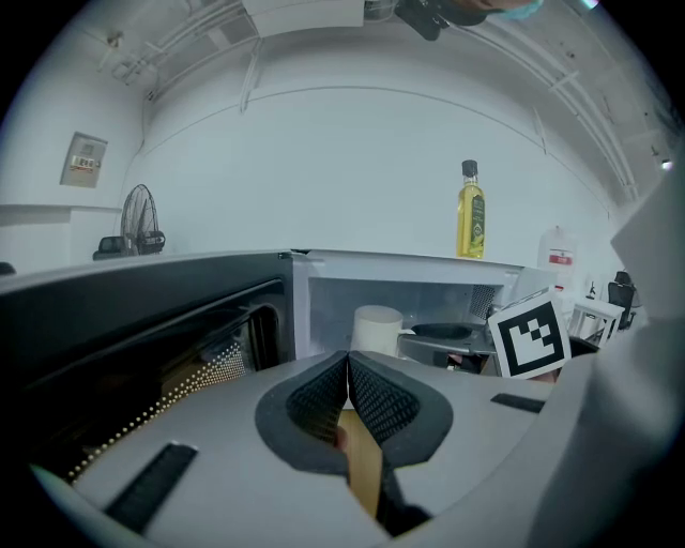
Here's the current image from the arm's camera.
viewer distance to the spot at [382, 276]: 6.8 in
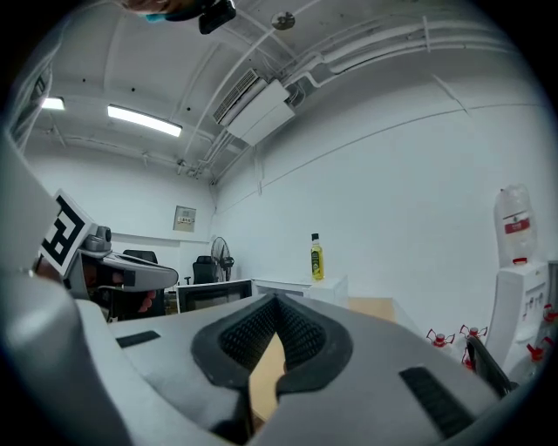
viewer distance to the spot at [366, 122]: 38.5 in
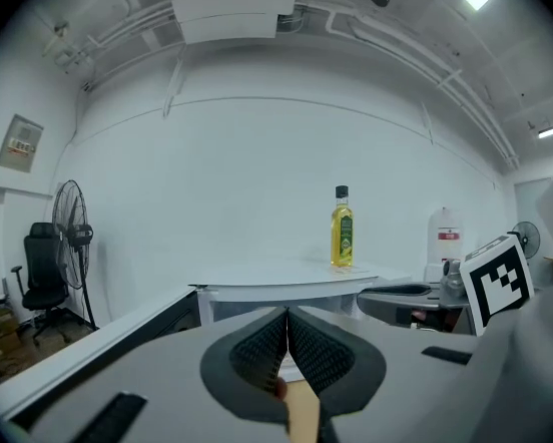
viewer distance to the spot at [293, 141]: 39.3 in
